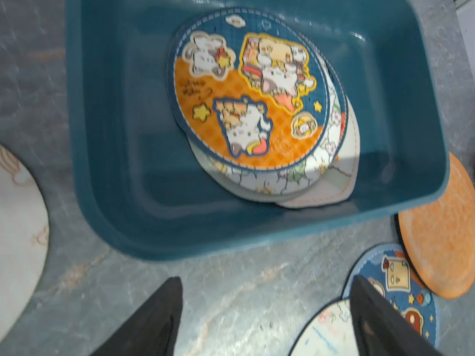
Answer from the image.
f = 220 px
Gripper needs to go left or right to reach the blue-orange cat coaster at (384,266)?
right
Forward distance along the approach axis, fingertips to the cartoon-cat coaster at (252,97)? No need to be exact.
17 cm
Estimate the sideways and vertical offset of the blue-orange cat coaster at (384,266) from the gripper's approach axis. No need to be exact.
right: 16 cm, down: 15 cm
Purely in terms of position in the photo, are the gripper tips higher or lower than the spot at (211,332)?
higher
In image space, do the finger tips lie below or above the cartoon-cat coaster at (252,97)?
below
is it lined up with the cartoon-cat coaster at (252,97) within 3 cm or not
no
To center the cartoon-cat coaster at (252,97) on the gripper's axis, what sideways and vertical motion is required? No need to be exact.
left: 1 cm, up: 4 cm
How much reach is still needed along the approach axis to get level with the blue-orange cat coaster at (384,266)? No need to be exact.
13 cm
